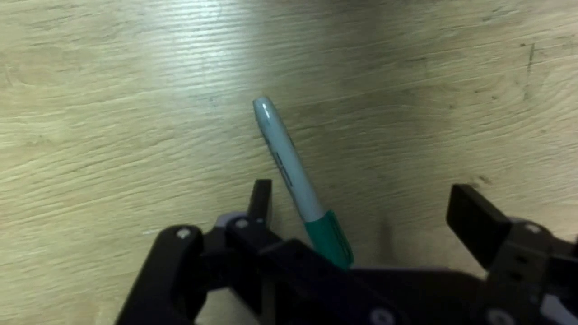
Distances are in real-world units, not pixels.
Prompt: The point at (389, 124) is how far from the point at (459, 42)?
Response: 82 millimetres.

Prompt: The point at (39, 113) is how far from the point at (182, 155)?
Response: 95 millimetres.

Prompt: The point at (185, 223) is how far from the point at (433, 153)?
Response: 190 millimetres.

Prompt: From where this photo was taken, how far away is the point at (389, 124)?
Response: 247 millimetres.

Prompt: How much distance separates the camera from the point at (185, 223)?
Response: 235 millimetres.

